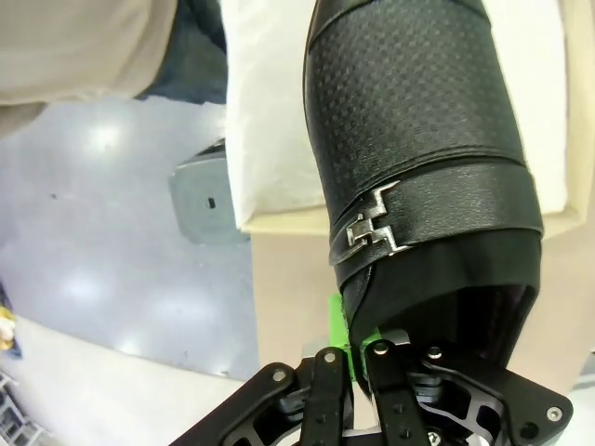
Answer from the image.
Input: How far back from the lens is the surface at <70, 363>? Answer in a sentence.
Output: It's about 2.06 meters away.
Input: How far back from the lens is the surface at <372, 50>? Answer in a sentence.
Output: It's about 0.10 meters away.
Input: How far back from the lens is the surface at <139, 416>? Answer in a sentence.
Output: It's about 2.09 meters away.
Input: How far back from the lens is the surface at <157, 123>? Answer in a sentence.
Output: It's about 1.32 meters away.
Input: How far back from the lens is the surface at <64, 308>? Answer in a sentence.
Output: It's about 1.87 meters away.
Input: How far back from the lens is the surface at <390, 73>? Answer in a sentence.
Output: It's about 0.10 meters away.
